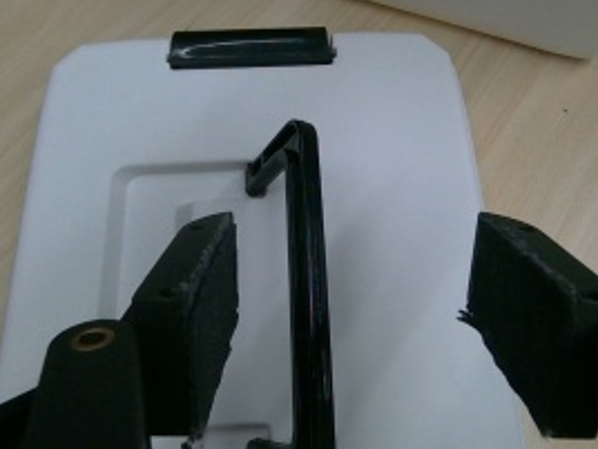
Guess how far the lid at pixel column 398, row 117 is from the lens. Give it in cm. Looks like 19.5 cm.
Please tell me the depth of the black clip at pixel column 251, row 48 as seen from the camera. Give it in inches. That's 7.9 in.
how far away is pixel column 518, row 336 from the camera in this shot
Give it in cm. 8.4 cm or so.
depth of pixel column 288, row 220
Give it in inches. I'd say 5.5 in.
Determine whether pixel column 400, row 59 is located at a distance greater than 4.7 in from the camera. Yes
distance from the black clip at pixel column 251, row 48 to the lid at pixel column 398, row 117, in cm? About 6.8 cm apart.
